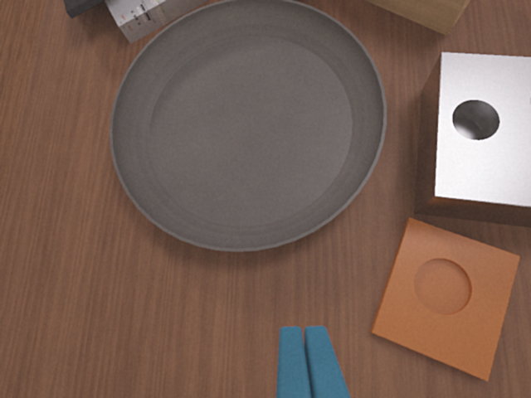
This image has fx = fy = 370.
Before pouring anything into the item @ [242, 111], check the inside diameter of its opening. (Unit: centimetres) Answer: 20
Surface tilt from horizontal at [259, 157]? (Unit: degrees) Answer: 0
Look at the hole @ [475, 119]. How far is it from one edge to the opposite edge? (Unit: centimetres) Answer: 3
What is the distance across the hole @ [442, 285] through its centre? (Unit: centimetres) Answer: 4
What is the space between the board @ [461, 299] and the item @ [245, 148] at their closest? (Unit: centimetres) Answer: 4
